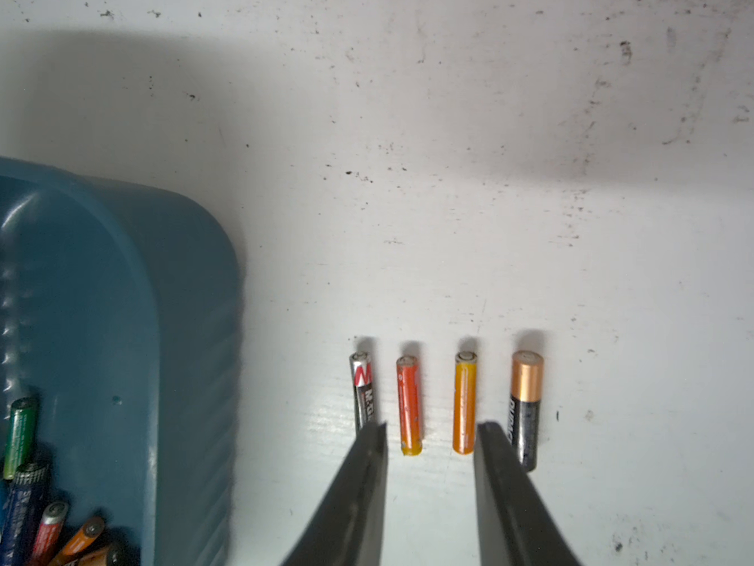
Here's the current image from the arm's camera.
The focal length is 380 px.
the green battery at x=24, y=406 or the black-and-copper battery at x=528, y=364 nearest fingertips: The black-and-copper battery
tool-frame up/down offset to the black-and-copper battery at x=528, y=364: Down by 1.4 inches
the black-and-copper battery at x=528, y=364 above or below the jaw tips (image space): Above
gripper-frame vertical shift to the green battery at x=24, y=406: Down by 3.4 inches
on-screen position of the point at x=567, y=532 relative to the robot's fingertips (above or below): Below
